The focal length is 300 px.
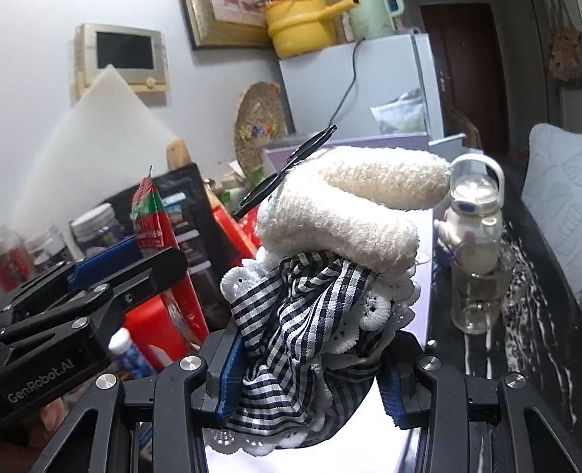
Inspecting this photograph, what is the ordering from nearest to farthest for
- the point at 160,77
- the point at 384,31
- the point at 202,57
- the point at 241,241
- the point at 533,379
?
1. the point at 533,379
2. the point at 241,241
3. the point at 160,77
4. the point at 202,57
5. the point at 384,31

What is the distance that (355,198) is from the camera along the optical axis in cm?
7.9

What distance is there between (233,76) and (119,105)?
0.457 m

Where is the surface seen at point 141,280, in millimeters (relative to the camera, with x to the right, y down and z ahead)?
(-68, 20, 122)

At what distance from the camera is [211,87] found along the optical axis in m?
0.730

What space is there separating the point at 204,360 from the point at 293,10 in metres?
0.996

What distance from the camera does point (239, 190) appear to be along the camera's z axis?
718 mm

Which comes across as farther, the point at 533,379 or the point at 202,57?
the point at 202,57

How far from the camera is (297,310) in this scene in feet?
0.276

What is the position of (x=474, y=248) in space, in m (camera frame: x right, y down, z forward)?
(0.262, 0.019, 0.367)

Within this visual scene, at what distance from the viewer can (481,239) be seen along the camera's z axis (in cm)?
37.1

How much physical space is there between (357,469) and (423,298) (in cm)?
20.3

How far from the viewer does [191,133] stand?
682 mm

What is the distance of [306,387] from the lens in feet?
0.269

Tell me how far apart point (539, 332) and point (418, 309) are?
8.19 inches

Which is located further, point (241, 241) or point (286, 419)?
point (241, 241)

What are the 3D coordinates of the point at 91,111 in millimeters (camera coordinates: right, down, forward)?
(-362, -217, 405)

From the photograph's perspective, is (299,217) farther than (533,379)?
No

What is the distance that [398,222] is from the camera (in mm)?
70

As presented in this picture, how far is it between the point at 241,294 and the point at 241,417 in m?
0.043

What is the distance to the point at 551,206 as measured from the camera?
0.465 meters

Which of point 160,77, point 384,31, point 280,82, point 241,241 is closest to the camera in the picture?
point 241,241

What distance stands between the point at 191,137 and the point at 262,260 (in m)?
0.677
